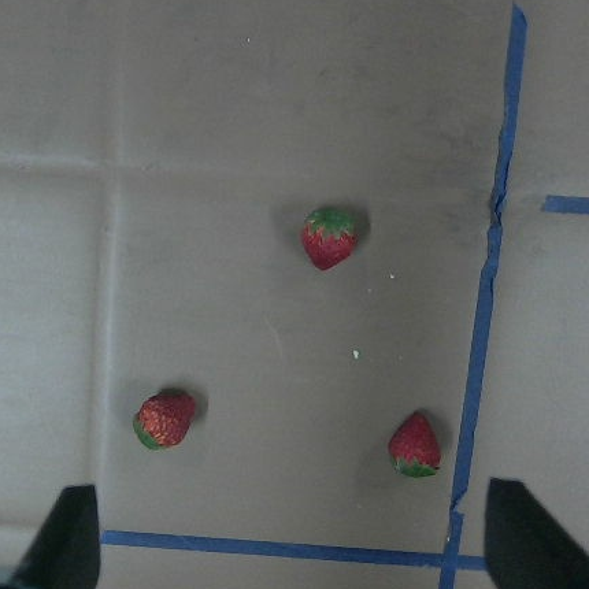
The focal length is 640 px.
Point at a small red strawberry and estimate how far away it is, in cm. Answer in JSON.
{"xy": [163, 418], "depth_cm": 36.3}
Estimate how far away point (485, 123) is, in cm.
36.6
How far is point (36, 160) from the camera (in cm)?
37.1
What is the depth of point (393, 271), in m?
0.379
